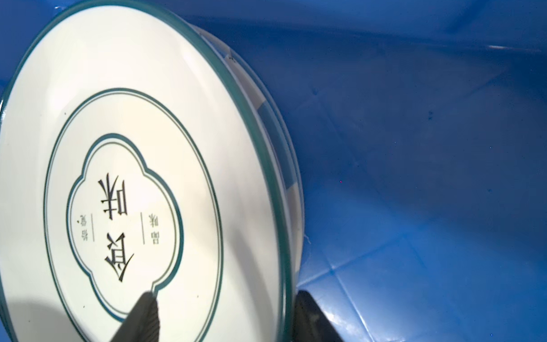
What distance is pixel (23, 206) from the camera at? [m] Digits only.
0.162
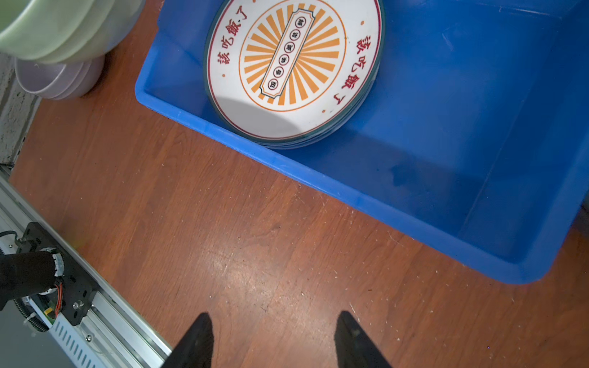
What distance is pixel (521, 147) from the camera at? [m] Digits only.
0.216
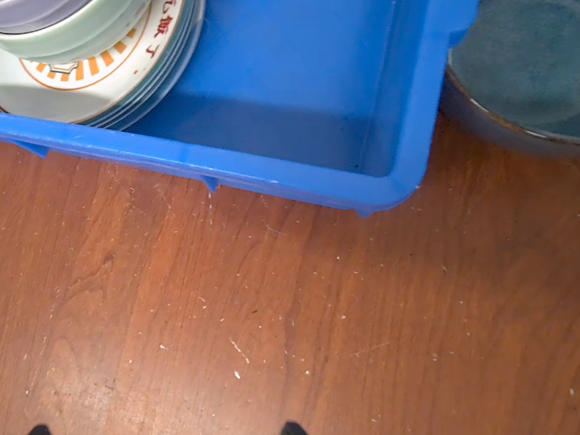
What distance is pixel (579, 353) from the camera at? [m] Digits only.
0.281
